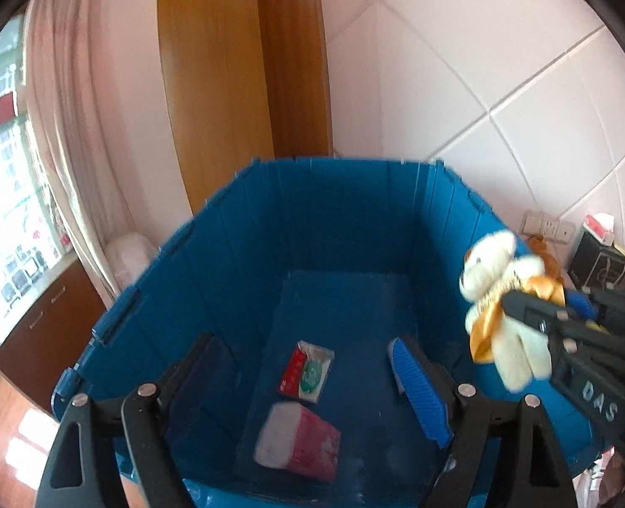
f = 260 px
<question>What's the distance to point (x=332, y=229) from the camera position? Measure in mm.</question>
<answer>603 millimeters.</answer>
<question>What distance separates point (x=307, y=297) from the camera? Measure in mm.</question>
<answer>601 millimeters.</answer>
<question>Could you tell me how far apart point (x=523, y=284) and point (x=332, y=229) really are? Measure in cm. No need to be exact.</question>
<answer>50 centimeters.</answer>
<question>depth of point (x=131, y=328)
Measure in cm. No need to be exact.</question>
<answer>18 centimeters.</answer>
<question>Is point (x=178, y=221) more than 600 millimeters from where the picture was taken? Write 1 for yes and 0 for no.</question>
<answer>1</answer>
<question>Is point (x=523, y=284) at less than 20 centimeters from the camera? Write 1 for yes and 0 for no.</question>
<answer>1</answer>
